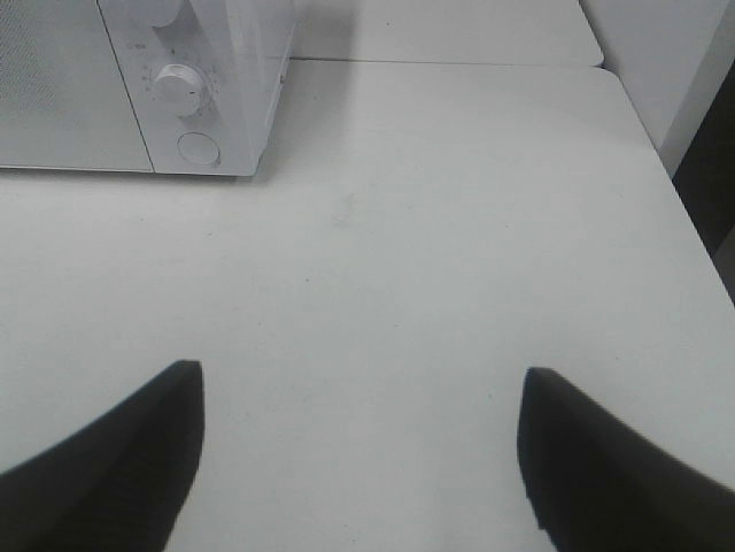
Q: What's the range from the camera to the point at (394,124)?
A) 278 mm
B) 411 mm
C) 608 mm
D) 900 mm
A: C
Q: Compare the depth of the point at (159,391) and the point at (115,117). Which is farther?
A) the point at (115,117)
B) the point at (159,391)
A: A
Q: Do you think the point at (350,334) or the point at (309,497) is closer to the camera?
A) the point at (350,334)
B) the point at (309,497)
A: B
Q: Hey, which is nearer the camera, the point at (323,98) or the point at (284,390)?
A) the point at (284,390)
B) the point at (323,98)
A: A
Q: What's the as-the-crow-flies distance from the point at (394,124) to the point at (159,391)?
A) 1652 mm
B) 540 mm
C) 945 mm
A: B
Q: Can you estimate how far the point at (284,390) is from the point at (309,497)?
A) 128 mm
B) 44 mm
C) 75 mm
A: C
